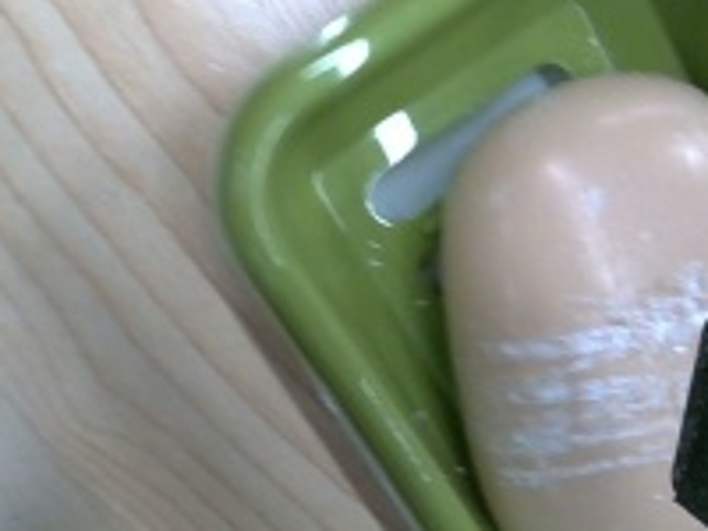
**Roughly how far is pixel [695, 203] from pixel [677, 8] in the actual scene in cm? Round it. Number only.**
3

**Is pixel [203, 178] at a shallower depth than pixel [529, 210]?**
no

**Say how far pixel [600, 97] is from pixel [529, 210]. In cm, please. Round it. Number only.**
2

